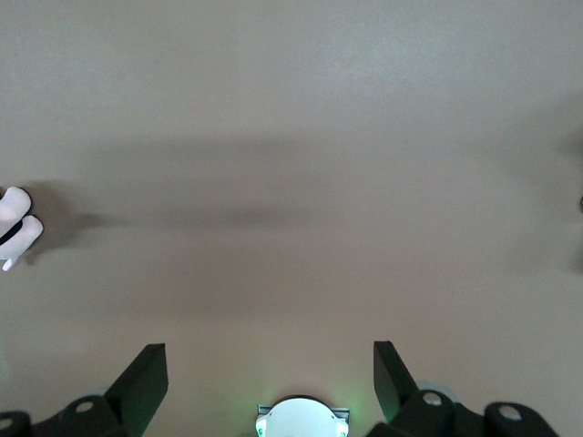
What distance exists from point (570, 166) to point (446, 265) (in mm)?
233

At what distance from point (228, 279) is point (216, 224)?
10.5 centimetres

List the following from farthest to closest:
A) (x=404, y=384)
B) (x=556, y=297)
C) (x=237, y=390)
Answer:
(x=237, y=390), (x=556, y=297), (x=404, y=384)

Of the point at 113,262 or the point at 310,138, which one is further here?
the point at 113,262

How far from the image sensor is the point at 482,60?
19.11 inches

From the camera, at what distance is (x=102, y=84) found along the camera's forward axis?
526mm

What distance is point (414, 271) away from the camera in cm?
59.8

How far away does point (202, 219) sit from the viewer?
589 millimetres

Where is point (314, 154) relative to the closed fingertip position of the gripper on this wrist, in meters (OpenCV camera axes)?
(0.043, -0.161, 0.379)

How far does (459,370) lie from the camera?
2.162ft

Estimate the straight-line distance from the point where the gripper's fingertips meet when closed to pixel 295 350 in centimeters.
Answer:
53.5

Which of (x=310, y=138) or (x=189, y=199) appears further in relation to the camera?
(x=189, y=199)

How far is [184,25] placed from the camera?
494 mm

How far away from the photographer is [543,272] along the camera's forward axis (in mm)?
583

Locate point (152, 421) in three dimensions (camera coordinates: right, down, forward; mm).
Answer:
(-304, 435, 751)

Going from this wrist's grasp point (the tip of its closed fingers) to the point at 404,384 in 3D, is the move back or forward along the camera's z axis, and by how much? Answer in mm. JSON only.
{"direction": "back", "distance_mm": 49}

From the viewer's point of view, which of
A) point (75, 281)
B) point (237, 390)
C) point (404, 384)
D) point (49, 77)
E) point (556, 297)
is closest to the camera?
point (404, 384)

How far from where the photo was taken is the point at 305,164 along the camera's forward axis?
54.8 cm

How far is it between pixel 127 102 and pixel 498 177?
57.9 cm

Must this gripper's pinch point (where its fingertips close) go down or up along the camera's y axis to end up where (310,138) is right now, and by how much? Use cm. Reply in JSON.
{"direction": "up", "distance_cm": 18.3}

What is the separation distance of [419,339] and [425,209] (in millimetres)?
248

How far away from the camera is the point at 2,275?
0.649m

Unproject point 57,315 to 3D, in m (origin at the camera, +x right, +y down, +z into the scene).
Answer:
(-0.454, 0.184, 0.672)

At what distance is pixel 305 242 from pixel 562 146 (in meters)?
0.412

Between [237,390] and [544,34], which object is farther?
[237,390]

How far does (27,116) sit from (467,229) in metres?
0.722

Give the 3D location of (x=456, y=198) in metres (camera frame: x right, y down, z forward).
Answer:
(0.256, -0.035, 0.551)
